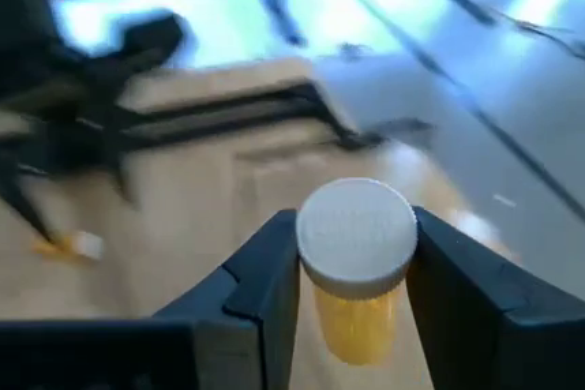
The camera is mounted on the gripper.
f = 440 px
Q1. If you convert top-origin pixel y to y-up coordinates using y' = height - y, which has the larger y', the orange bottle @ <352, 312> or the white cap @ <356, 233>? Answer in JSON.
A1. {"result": "the white cap"}

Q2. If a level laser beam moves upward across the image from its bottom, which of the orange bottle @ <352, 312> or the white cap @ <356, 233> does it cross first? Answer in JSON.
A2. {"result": "the orange bottle"}

